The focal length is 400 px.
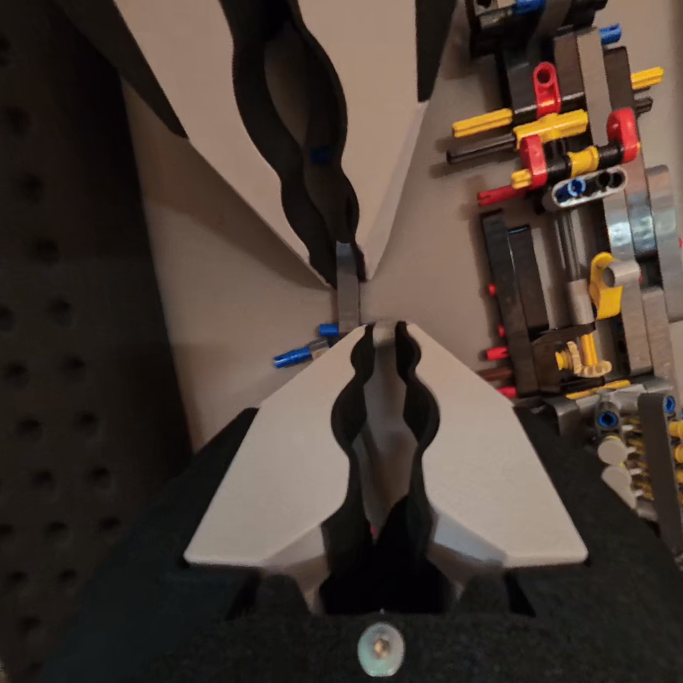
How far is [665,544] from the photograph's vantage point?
0.392ft

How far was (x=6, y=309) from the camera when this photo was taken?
0.546ft

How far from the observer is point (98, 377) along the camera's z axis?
0.163m

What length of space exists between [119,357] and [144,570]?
0.381 feet

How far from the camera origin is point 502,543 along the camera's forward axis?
0.060 m

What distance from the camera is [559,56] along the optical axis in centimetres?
13.2

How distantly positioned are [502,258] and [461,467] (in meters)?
0.093

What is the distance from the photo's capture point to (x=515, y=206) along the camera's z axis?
14.6 centimetres

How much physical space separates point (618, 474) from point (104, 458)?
0.602ft

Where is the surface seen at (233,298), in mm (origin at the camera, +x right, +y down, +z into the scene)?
(-42, -16, 171)

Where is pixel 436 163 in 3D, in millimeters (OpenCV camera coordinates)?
(37, -65, 151)

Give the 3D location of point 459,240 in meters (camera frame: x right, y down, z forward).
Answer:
(0.046, -0.037, 0.151)

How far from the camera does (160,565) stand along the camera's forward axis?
0.064 metres

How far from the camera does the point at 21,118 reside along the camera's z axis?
0.157 metres

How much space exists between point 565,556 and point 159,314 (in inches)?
6.45

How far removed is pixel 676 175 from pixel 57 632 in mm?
305

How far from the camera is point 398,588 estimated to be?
0.165 metres
